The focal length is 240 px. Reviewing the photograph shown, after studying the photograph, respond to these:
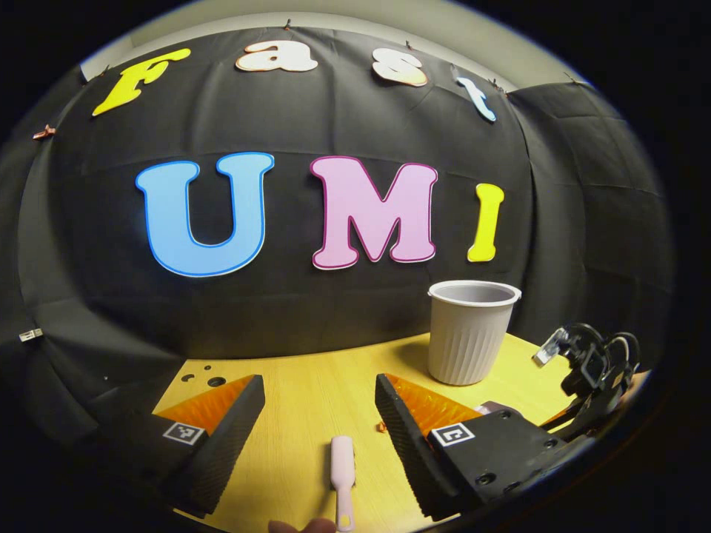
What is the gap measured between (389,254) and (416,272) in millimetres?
108

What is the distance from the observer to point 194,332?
0.510m

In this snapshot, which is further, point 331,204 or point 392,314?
point 392,314

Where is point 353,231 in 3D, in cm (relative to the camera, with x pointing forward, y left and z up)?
(58.8, 0.3, 10.0)

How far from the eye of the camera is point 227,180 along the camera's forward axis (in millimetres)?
440

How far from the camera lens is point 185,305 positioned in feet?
1.580

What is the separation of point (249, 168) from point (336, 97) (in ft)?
1.063

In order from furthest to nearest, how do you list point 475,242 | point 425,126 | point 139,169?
point 475,242, point 425,126, point 139,169

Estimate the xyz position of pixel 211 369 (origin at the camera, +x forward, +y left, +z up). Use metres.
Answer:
(0.530, 0.405, -0.340)

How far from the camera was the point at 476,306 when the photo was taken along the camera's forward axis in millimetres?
433

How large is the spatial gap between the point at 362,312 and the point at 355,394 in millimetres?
258

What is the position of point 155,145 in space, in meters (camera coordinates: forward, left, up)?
(0.342, 0.464, 0.347)

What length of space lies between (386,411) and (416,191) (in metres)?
0.608

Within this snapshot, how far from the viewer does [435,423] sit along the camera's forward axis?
0.275 ft

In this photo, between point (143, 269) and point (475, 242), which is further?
point (475, 242)

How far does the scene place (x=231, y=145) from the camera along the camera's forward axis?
425 millimetres

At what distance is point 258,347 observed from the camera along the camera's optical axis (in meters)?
0.588

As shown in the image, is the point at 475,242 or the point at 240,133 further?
the point at 475,242

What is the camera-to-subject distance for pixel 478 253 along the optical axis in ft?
2.394

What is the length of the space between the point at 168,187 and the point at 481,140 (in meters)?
0.961

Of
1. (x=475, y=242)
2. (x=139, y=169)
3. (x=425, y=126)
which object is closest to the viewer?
(x=139, y=169)

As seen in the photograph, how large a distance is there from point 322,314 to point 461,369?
15.51 inches

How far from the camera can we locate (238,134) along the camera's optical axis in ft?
1.386
